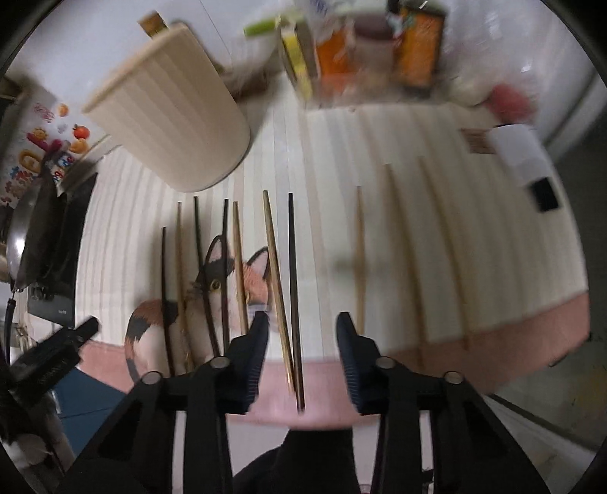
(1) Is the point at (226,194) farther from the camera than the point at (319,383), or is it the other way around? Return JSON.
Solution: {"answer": "point at (226,194)"}
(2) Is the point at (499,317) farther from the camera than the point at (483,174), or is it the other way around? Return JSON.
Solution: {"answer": "point at (483,174)"}
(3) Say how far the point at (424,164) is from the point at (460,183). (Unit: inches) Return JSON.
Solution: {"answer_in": 1.8}
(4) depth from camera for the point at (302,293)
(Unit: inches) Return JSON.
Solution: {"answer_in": 8.5}
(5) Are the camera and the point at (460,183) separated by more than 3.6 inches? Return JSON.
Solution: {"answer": true}
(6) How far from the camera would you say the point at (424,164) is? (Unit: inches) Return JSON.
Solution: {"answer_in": 8.6}
